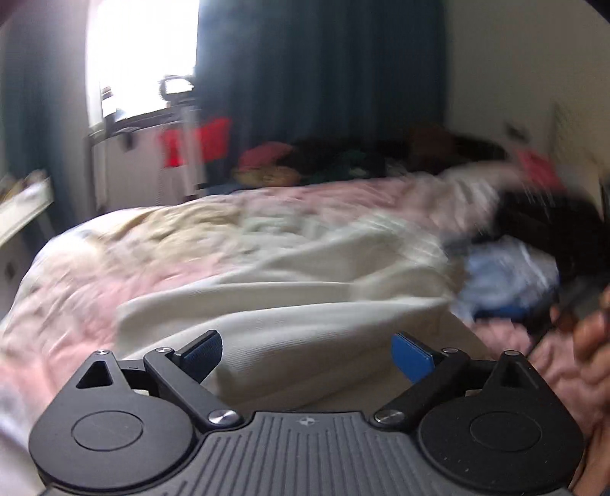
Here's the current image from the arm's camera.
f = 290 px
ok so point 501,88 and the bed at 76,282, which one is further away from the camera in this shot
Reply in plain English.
I'd go with point 501,88.
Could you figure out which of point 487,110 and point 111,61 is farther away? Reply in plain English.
Point 487,110 is more distant.
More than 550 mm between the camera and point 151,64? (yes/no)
Yes.
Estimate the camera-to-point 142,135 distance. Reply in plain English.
The depth is 1330 mm.
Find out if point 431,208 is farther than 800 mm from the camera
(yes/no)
No.
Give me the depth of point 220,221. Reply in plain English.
The camera is 548 mm from point 220,221.
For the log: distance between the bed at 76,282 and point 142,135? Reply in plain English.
About 1409 mm, straight-line.
